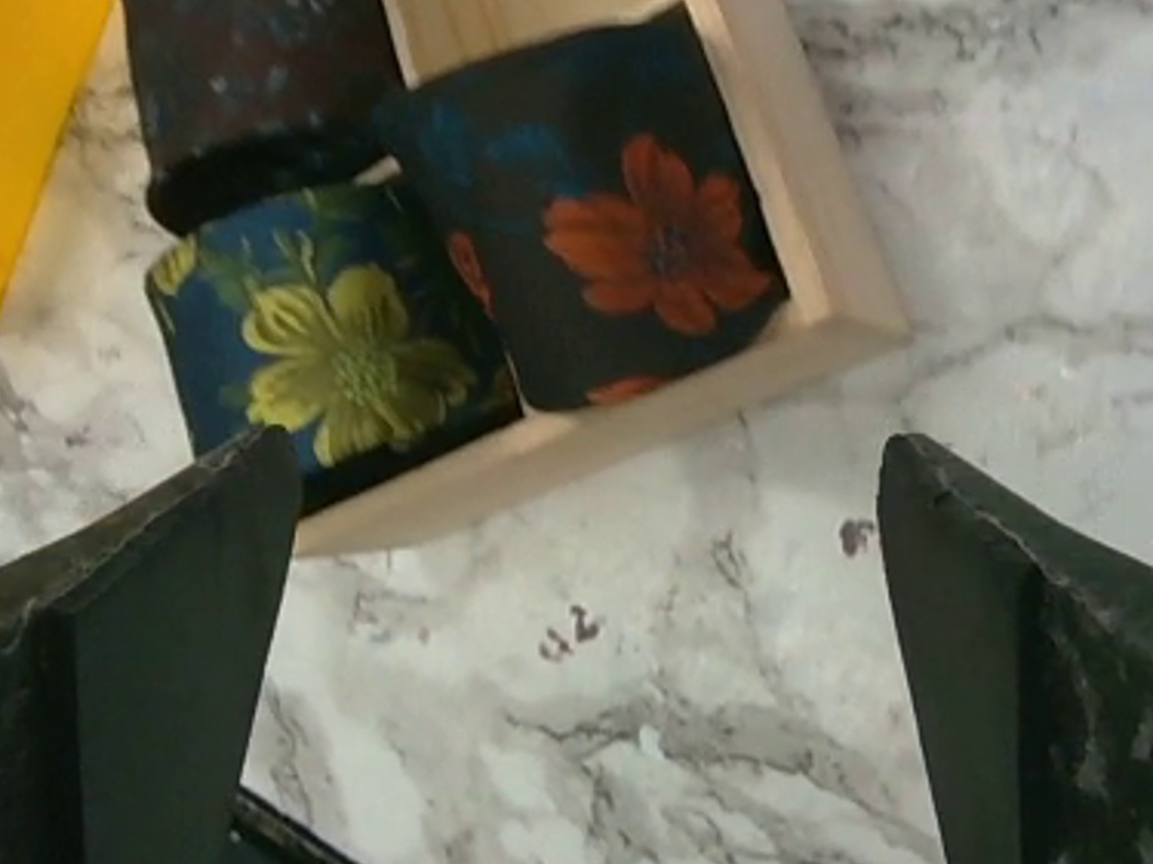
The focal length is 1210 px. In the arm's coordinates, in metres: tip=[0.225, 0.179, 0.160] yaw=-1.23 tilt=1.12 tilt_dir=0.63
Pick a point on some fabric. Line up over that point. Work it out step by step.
Fabric: pixel (579, 173)
Going straight down, the gripper lands at: (941, 482)
Gap right in the image ≈ -0.036 m
Gap up in the image ≈ 0.056 m
Image right, in the arm's axes = (cos(yaw), sin(yaw)) = (cos(-1.23), sin(-1.23)) = (0.334, -0.942)
Image up, in the arm's axes = (-sin(yaw), cos(yaw)) = (0.942, 0.334)
Move = gap right × image right + gap up × image up = -0.036 × (0.334, -0.942) + 0.056 × (0.942, 0.334) = (0.041, 0.053) m
Target = tip + move = (0.225, 0.179) + (0.041, 0.053) = (0.266, 0.232) m
Distance to move = √(0.041² + 0.053²) = 0.067 m
Lined up before the move (within 0.02 m)? 0.067 ≥ 0.02, so no
